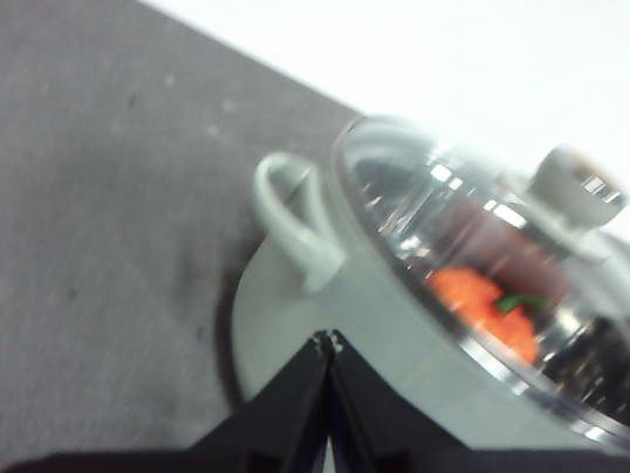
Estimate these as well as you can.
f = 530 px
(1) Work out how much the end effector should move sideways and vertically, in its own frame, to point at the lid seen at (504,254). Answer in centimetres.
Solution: 11.0 centimetres to the right / 5.2 centimetres down.
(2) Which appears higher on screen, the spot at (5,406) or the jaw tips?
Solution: The jaw tips.
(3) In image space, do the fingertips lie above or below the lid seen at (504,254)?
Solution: Below.
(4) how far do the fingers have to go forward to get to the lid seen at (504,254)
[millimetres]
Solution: About 191 millimetres.
